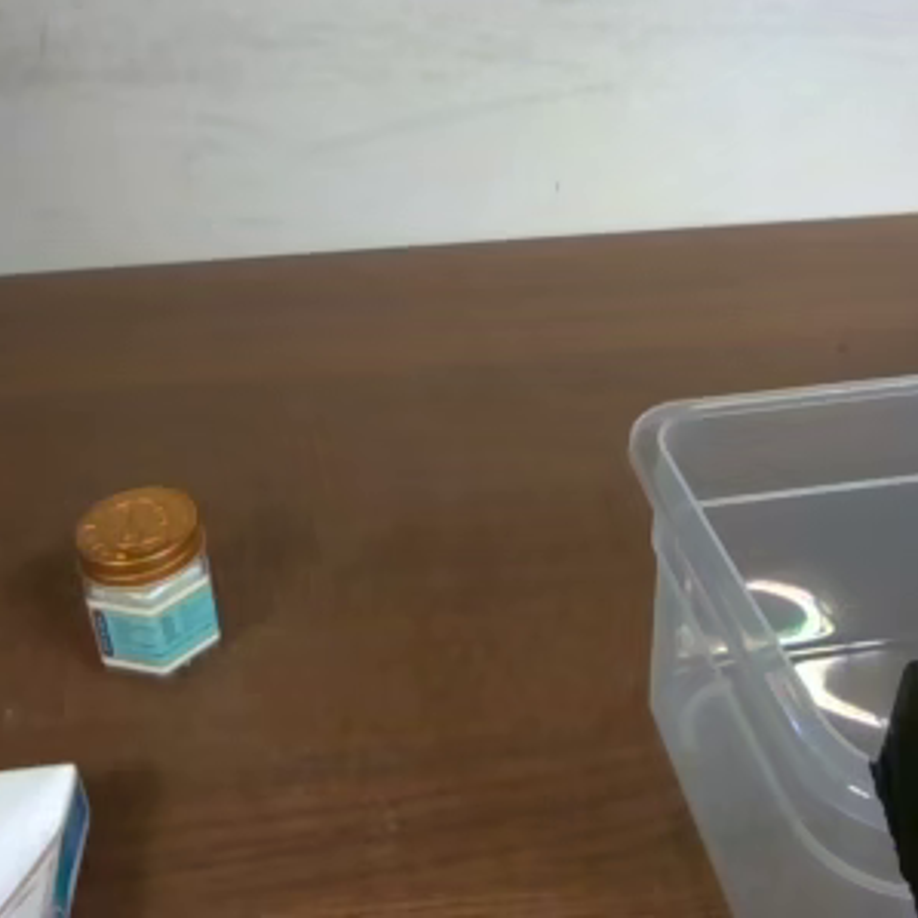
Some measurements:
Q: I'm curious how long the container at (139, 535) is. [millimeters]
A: Approximately 59 millimeters
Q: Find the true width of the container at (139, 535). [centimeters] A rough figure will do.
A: Approximately 4 centimeters
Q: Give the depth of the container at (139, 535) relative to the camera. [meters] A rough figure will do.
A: Approximately 0.31 meters
